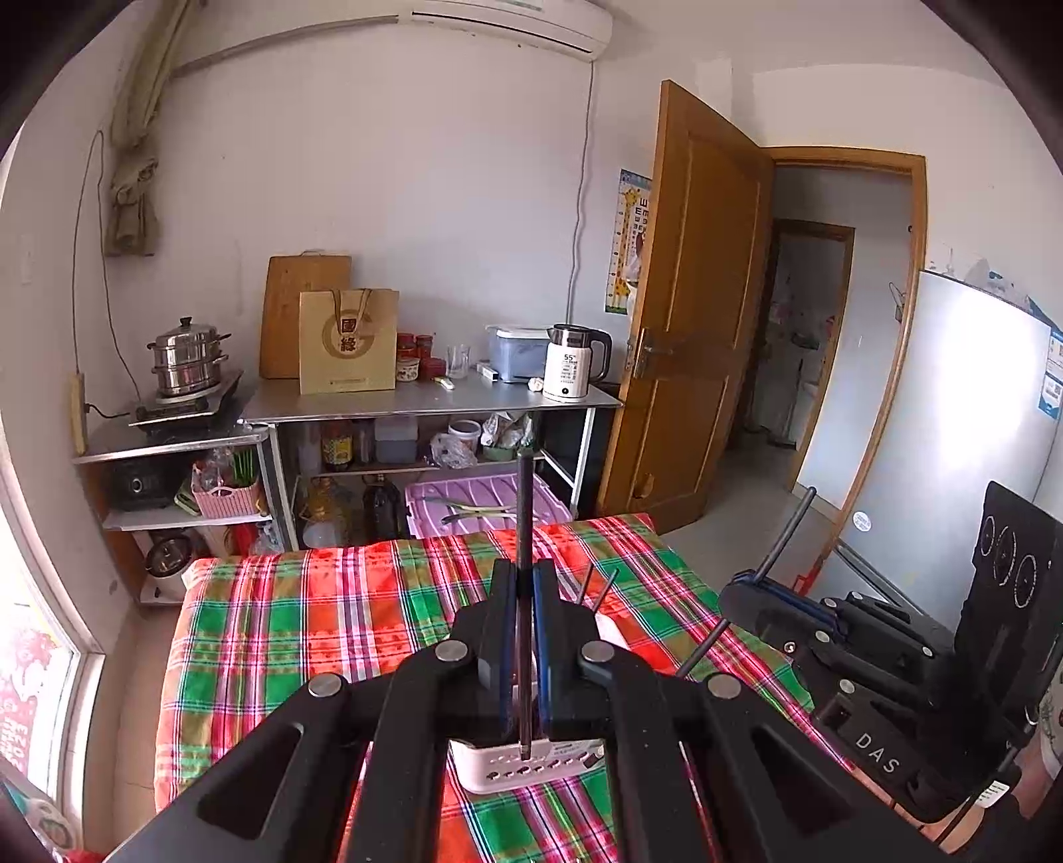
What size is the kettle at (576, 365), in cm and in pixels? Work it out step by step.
Physical size ≈ 23.6 cm
Edge pixels: (574, 400), (580, 327)
Size in the image = sqrt((580 - 574)^2 + (400 - 327)^2) = 73 px
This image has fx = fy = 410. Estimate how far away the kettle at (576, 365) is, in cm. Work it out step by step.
Depth = focal length * physical size / size in the image = 410 * 23.6 / 73 = 132.5 cm
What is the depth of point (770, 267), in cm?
257.6
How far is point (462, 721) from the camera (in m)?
0.07
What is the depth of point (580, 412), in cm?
141.5
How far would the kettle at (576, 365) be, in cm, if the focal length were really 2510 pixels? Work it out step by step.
Depth = focal length * physical size / size in the image = 2510 * 23.6 / 73 = 811.5 cm
